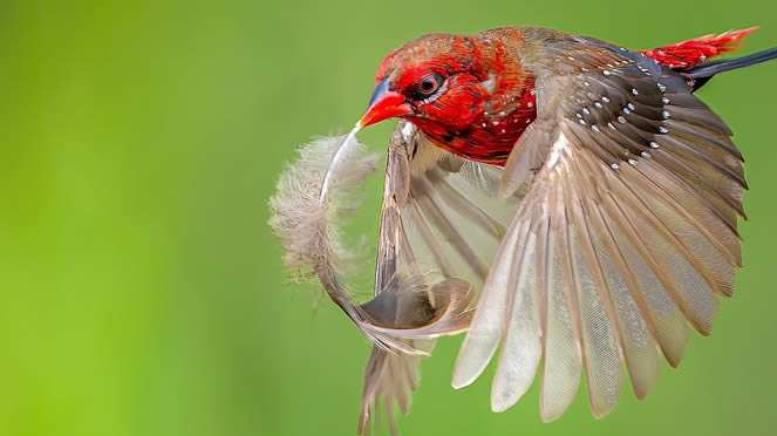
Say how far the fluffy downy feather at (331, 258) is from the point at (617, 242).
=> ~52 mm.
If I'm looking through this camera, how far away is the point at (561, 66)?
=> ~269 mm.
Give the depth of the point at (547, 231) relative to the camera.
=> ~247 mm.
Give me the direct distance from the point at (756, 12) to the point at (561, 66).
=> ~121 mm.
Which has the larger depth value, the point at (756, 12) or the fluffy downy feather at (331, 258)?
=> The point at (756, 12).
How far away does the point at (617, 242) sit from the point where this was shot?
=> ~247 mm.
